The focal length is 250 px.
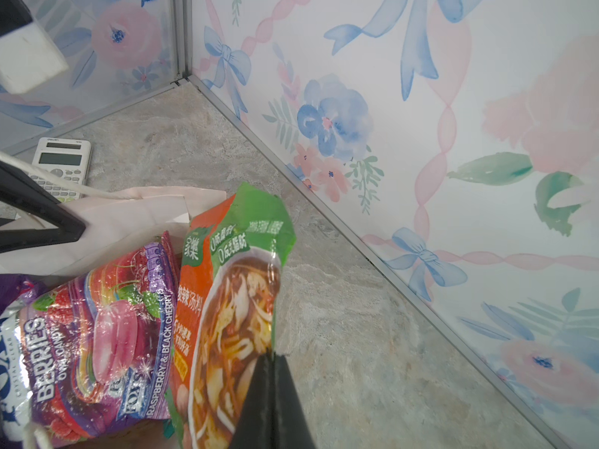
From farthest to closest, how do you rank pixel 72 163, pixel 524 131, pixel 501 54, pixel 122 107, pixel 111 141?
1. pixel 122 107
2. pixel 111 141
3. pixel 72 163
4. pixel 524 131
5. pixel 501 54

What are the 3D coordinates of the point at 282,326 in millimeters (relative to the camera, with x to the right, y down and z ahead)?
(-33, 164, 433)

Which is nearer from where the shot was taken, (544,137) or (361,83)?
(544,137)

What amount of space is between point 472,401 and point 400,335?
0.168 meters

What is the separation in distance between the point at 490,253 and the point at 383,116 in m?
0.271

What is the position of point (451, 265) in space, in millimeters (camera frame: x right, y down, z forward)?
(275, 70, 498)

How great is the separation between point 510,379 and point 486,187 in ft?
1.358

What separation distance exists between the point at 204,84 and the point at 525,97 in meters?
0.610

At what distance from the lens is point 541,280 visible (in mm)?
423

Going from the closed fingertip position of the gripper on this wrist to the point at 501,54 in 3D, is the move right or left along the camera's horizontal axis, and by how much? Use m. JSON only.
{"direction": "right", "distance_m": 0.236}

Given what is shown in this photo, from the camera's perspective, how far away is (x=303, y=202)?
0.555 metres

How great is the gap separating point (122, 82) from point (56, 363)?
0.586 meters

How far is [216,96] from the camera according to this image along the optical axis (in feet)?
1.988

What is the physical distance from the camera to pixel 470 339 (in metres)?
0.567

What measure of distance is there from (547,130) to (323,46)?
310 millimetres

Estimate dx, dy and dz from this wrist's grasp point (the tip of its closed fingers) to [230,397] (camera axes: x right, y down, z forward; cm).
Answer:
(-1.5, 1.2, 0.0)

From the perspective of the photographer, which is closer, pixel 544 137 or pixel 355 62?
pixel 544 137

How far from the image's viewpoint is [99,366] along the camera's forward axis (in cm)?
16.1

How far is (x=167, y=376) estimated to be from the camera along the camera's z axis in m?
0.168

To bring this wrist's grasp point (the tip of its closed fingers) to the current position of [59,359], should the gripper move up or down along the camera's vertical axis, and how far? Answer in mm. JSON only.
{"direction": "down", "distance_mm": 37}

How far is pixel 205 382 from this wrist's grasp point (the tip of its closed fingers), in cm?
3.8

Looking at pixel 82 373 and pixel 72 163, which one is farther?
pixel 72 163

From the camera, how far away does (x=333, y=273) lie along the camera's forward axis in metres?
0.510

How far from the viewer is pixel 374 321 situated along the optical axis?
1.642ft

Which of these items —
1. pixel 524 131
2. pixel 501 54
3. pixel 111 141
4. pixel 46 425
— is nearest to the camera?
pixel 46 425

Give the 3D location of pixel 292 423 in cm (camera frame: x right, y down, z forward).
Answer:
(-0.2, 4.6, 6.2)

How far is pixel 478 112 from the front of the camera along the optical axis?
351mm
